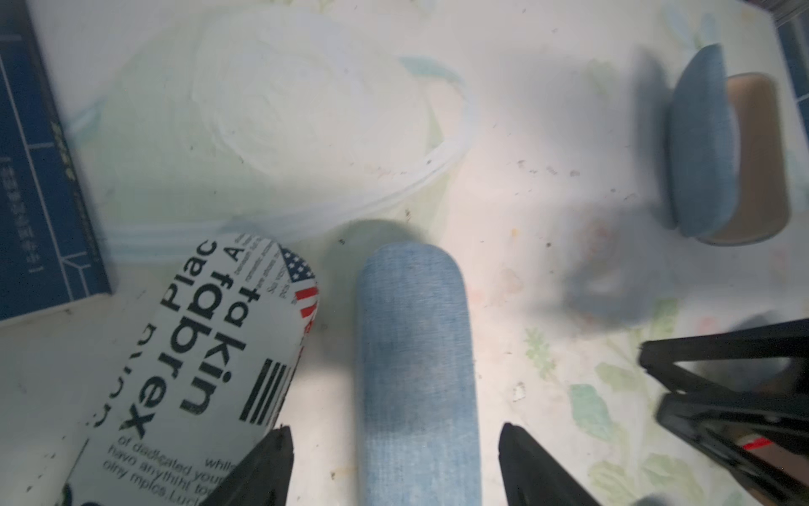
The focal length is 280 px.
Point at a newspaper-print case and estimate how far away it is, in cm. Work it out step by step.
Pixel: (197, 350)
Edge pixels: (130, 356), (277, 416)
Size in the image = sqrt((277 - 130)^2 + (416 - 356)^2) = 159 px
Actual size ≈ 5.8 cm
Depth = focal length * actual size / size in the image = 280 * 5.8 / 159 = 10.2 cm
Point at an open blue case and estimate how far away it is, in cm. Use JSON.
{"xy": [709, 149], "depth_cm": 23.0}
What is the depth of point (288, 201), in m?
0.16
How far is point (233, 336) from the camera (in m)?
0.11
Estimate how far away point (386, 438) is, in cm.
12.4
